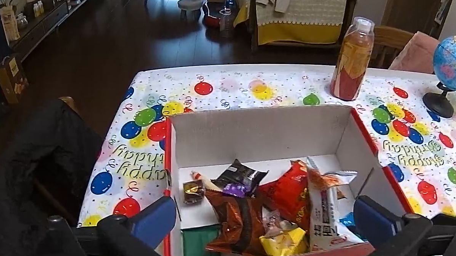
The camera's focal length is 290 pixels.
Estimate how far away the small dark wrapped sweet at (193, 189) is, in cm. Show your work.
Actual size ≈ 3.3 cm
Endpoints: (192, 180), (195, 203)
Size in pixels = √((195 − 192)² + (203 − 180)²) = 23 px
Depth = focal length × actual size / size in pixels = 290 × 3.3 / 23 = 41.6 cm
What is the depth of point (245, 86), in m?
0.63
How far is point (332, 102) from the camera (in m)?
0.62
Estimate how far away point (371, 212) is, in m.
0.11
